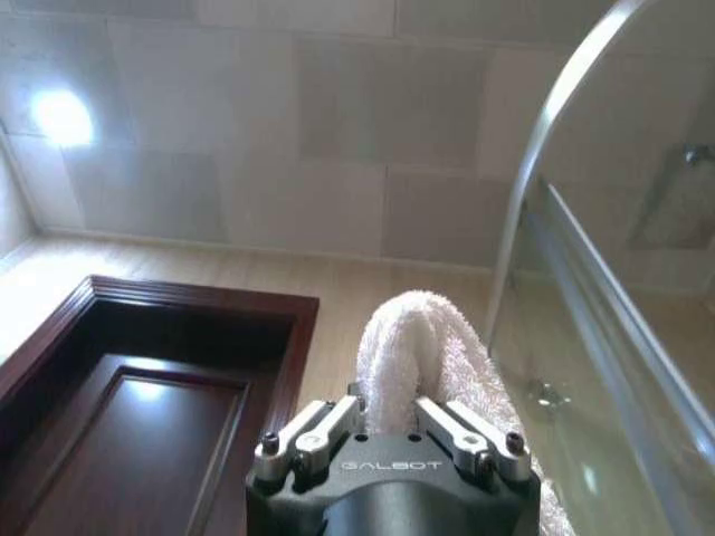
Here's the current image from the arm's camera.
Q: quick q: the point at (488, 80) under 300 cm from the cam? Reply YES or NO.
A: YES
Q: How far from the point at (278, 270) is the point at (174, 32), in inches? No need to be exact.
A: 27 in
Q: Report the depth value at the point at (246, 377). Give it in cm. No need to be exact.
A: 118 cm
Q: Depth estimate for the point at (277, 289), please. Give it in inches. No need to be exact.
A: 52 in
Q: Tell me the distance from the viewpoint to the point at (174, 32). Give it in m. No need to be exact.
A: 1.16 m
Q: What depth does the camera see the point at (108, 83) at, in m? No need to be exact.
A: 1.25 m
